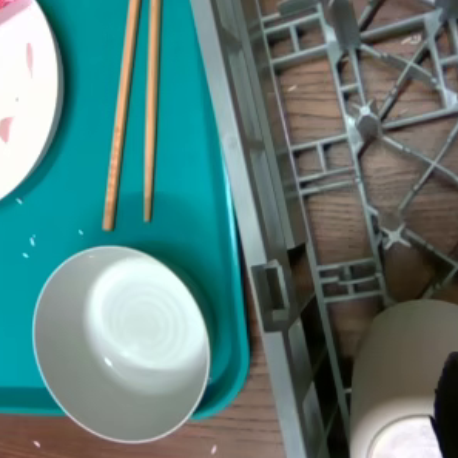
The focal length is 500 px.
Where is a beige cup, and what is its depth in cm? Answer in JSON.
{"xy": [424, 329], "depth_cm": 21.4}
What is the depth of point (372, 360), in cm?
21.5
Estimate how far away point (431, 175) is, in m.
0.277
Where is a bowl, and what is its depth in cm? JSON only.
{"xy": [119, 330], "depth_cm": 34.5}
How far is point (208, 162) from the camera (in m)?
0.323
